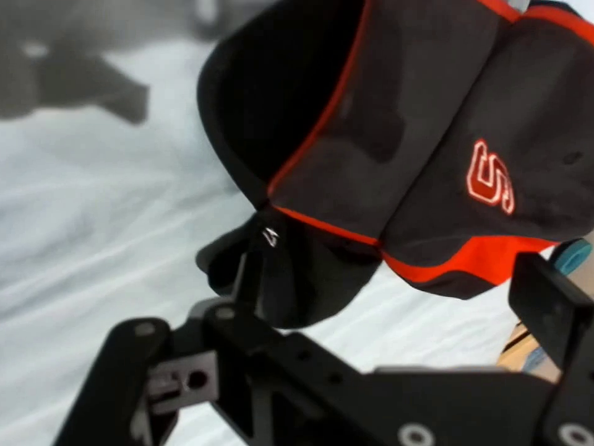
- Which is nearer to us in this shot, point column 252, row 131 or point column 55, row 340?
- point column 252, row 131
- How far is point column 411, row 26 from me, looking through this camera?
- 18.1 centimeters
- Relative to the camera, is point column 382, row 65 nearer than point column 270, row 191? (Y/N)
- Y
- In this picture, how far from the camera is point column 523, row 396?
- 8.8 centimeters
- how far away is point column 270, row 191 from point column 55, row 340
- 16.7 centimeters
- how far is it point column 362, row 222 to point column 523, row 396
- 14.8 centimeters
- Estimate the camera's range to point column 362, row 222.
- 23.2 centimeters
